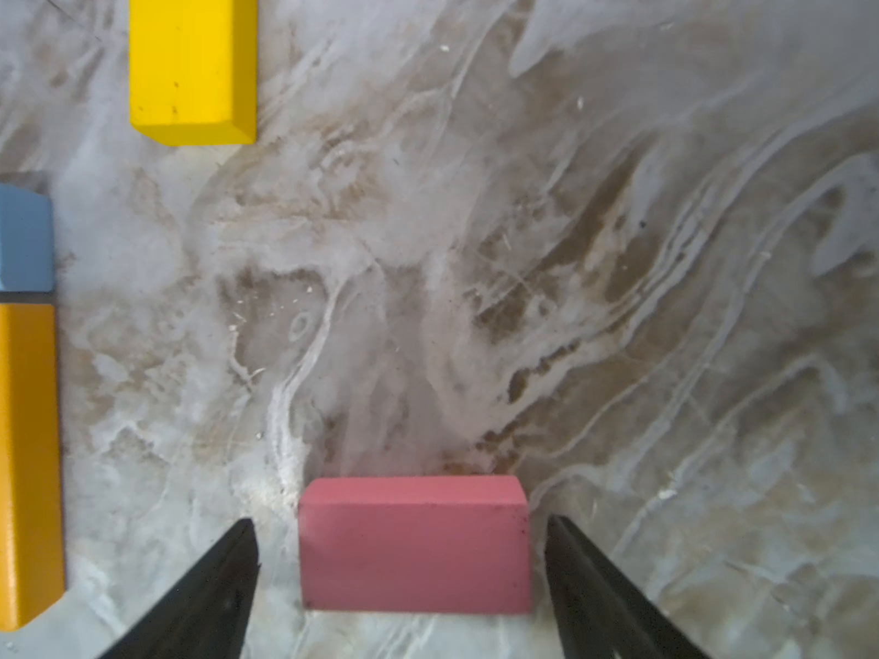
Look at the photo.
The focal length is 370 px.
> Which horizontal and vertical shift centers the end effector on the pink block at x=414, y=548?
Right: 0.2 centimetres; down: 0.1 centimetres.
